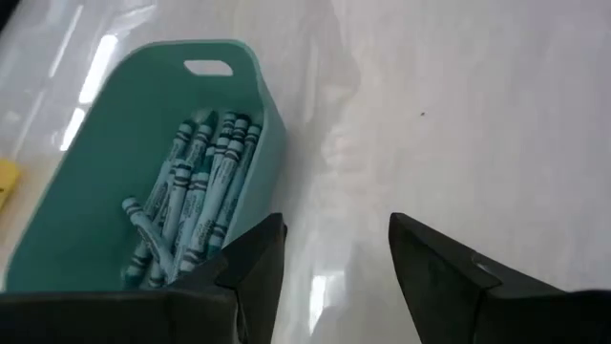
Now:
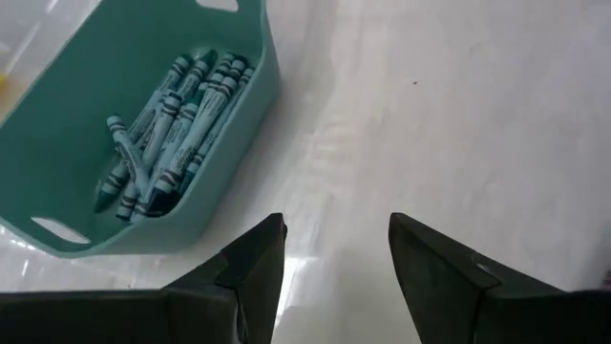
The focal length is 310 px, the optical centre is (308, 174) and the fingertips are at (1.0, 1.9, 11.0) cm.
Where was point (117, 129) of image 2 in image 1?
[134, 211]
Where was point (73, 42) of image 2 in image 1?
[87, 126]
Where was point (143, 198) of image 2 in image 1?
[170, 280]
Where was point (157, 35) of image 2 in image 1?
[157, 109]
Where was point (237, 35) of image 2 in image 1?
[235, 95]
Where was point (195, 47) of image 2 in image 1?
[195, 111]
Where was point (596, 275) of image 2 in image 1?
out of view
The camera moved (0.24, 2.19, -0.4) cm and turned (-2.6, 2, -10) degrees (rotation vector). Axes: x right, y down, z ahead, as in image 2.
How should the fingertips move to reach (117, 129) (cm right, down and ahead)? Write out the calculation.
Match in image 1: (134, 211)
Lens distortion: small
Without the rotation = (134, 211) rotated by (2.6, -2, 10) degrees = (117, 165)
Disparity in y = 165 - 129 = 36 px
Pixels from centre = 165 - 174 = -9 px
Depth = (focal length * move down - pixels from centre * move ahead) / disparity = (310 * 2.19 - (-9) * (-0.4)) / 36 = (678.9 - 3.6) / 36 = 675.3 / 36 = 18.8 cm
Right of the camera = (x - centre x) * depth / focal length = (117 - 308) * 18.8 / 310 = -11.6 cm
Down from the camera = (y - centre y) * depth / focal length = (129 - 174) * 18.8 / 310 = -2.7 cm
From the fingertips = (right, down, depth) - fingertips = (-11.6, -2.7, 18.8) - (1.0, 1.9, 11.0) = (-12.6, -4.6, 7.8) cm
Would the fingertips close on that exact spot? no
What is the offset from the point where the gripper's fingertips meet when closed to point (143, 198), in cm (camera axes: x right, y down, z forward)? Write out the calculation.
Match in image 1: (170, 280)
Lens distortion: small
Without the rotation = (170, 280) rotated by (2.6, -2, 10) degrees = (143, 240)
Disparity in y = 240 - 198 = 42 px
Pixels from centre = 240 - 174 = 66 px
Depth = (focal length * move down - pixels from centre * move ahead) / disparity = (310 * 2.19 - 66 * (-0.4)) / 42 = (678.9 - (-26.4)) / 42 = 705.3 / 42 = 16.8 cm
Right of the camera = (x - centre x) * depth / focal length = (143 - 308) * 16.8 / 310 = -8.9 cm
Down from the camera = (y - centre y) * depth / focal length = (198 - 174) * 16.8 / 310 = 1.3 cm
From the fingertips = (right, down, depth) - fingertips = (-8.9, 1.3, 16.8) - (1.0, 1.9, 11.0) = (-9.9, -0.6, 5.8) cm
Would the fingertips close on that exact spot? no
